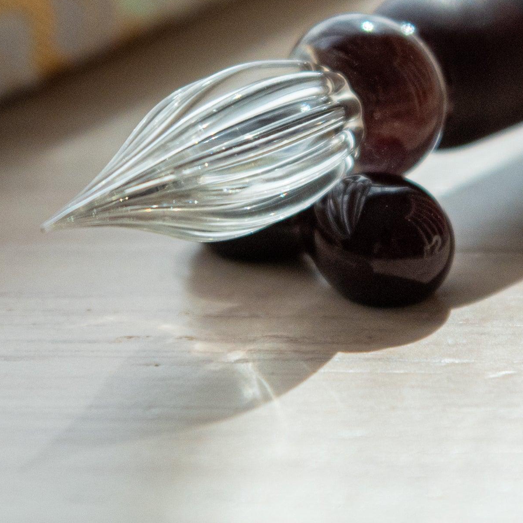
Question: How far does the point at x=278, y=145 lie from the point of view of this shot? Spell it out.
Answer: eleven centimetres

Question: Distance of the glass nib tip seen at x=226, y=154 relative to the dark red glass bead seen at x=383, y=85? Spell it out.
Answer: one centimetre

Question: Tell me if the glass nib tip seen at x=226, y=154 is nearer to the camera than 4.6 centimetres.
Answer: no

